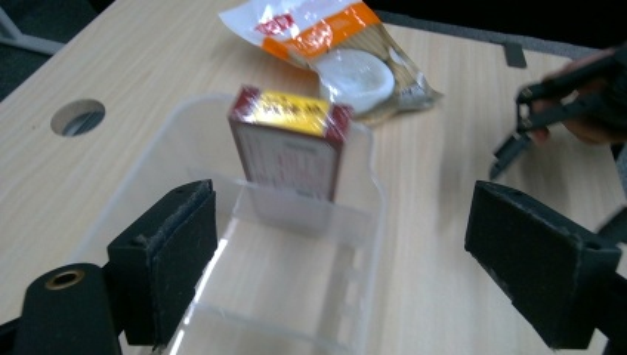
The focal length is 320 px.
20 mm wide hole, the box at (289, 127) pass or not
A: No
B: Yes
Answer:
A
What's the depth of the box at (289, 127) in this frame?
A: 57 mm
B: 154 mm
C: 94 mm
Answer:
B
